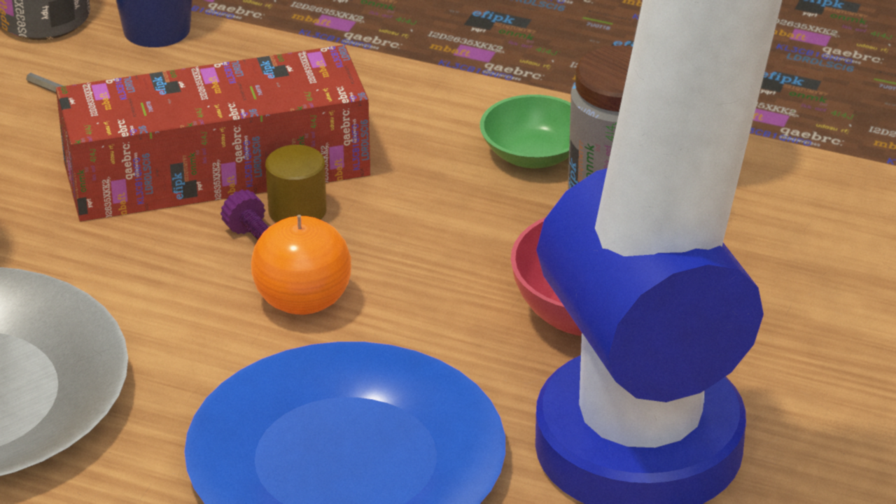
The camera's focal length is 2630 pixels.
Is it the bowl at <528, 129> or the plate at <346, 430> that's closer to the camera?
The plate.
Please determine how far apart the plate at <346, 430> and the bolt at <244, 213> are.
Around 0.22 m.
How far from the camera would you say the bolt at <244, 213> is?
Around 1.79 m.
